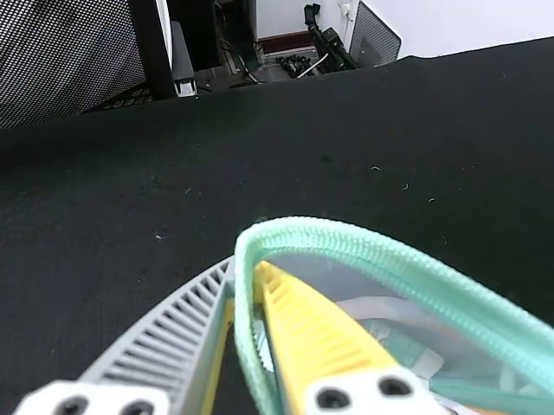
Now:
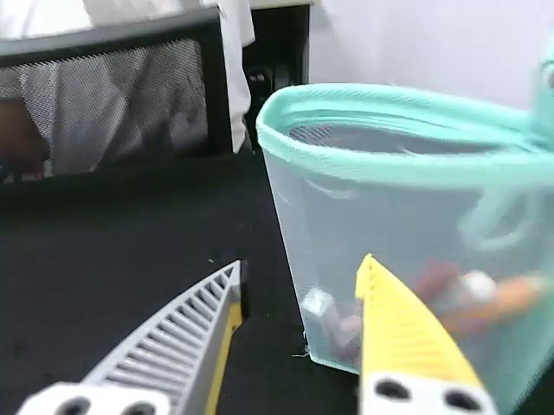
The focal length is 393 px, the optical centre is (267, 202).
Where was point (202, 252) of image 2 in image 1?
[133, 165]
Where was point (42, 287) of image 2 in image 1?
out of view
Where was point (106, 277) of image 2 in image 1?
[17, 208]
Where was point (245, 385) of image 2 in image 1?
hidden
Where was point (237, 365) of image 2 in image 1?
hidden
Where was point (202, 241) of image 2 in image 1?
[131, 151]
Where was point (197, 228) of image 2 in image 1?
[124, 133]
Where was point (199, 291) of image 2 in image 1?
on the gripper
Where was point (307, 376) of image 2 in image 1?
hidden
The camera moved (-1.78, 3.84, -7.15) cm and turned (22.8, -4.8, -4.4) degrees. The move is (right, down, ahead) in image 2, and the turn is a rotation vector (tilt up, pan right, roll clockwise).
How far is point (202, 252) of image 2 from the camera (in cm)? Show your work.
Match in image 1: (133, 165)
Lens distortion: small
Without the rotation = (133, 165) rotated by (-22.8, 4.8, 4.4) degrees = (162, 315)
Disparity in y = 315 - 252 = 63 px
Pixels from centre = 315 - 202 = 113 px
Depth = (focal length * move down - pixels from centre * move ahead) / disparity = (393 * 3.84 - 113 * (-7.15)) / 63 = (1509.12 - (-807.95)) / 63 = 2317.07 / 63 = 36.8 cm
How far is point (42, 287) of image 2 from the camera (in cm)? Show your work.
Match in image 1: out of view, so can't triangulate
Estimated depth ≈ 34.4 cm
